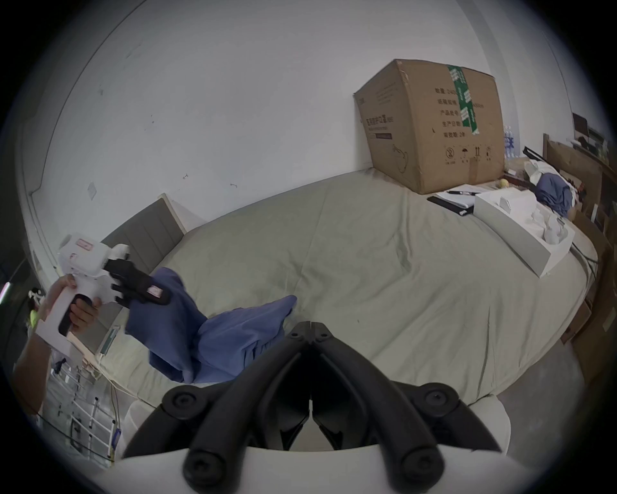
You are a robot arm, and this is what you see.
The spot at pixel (290, 183) and the spot at pixel (277, 175): distance? I need it in centimetres.
9.9cm

Determine the distance from the spot at pixel (447, 352) to the spot at pixel (468, 246). I need it in centimetres.
25.5cm

Range to the spot at pixel (290, 183)? I need it in centimetres.
114.6cm

Given the spot at pixel (275, 388) and the spot at pixel (468, 246), return the one closer to the camera.
the spot at pixel (275, 388)

how far away is the spot at pixel (447, 352) from the camera in this shot
I need it in centimetres.
17.9cm

